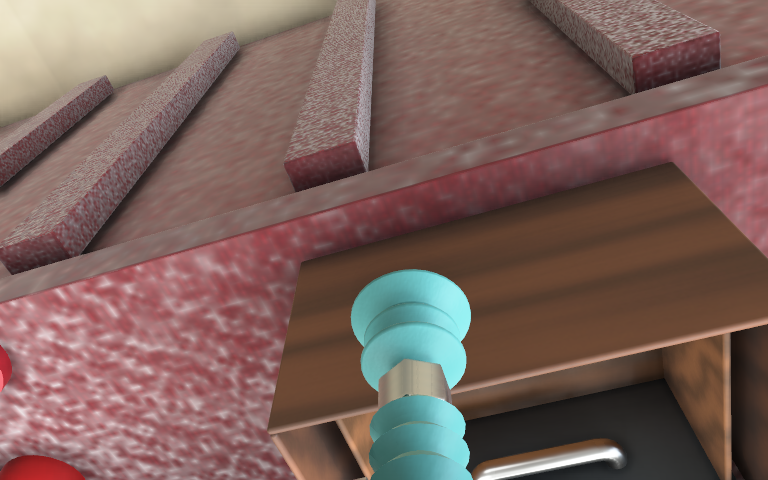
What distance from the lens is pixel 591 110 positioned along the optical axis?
1.220 ft

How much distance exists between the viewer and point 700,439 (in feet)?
1.233

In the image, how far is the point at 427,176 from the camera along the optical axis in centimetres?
36.7

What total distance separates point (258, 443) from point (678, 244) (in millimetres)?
359

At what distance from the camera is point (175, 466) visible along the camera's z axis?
506 millimetres

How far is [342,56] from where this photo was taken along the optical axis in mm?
620

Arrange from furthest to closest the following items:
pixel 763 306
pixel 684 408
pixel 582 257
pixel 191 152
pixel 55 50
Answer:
pixel 55 50 > pixel 191 152 > pixel 684 408 > pixel 582 257 > pixel 763 306

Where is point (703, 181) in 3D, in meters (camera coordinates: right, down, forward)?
(0.195, -0.036, 0.362)

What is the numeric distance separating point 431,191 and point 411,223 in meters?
0.026

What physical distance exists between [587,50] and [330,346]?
1.106 feet

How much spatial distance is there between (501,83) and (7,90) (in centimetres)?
100.8

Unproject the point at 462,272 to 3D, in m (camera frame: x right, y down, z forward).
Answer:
(0.043, 0.018, 0.328)

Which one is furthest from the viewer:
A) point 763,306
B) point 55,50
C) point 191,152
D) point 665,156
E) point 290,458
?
point 55,50

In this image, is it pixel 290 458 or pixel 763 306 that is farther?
pixel 290 458

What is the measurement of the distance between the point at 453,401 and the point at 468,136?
0.649 feet

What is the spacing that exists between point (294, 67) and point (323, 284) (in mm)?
516

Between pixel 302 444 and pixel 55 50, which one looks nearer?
pixel 302 444

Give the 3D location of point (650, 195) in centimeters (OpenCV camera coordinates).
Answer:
(14.9, -2.5, 33.2)

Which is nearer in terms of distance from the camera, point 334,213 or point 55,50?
point 334,213

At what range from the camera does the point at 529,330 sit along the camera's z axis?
0.275 metres

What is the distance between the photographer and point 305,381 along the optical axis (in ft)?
0.965

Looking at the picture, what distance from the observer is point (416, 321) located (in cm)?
10.8

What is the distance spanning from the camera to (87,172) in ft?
1.830
